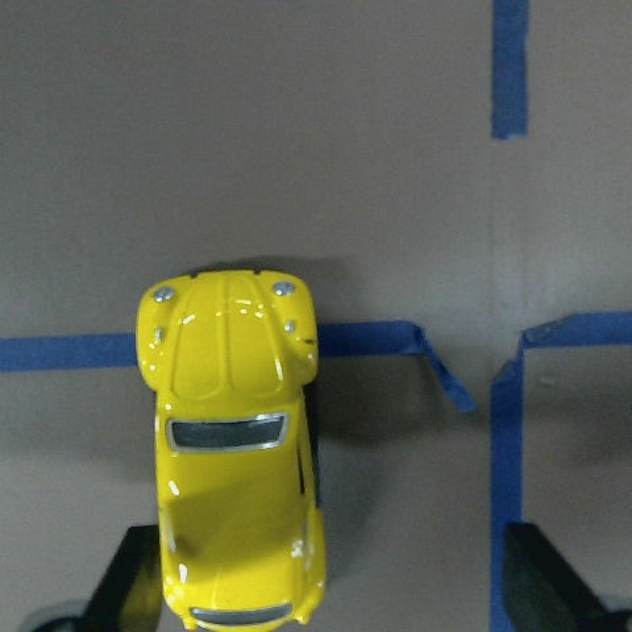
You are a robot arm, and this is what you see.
How far are the tips of the gripper jaws from the car near (227, 348)?
approximately 0.057 metres
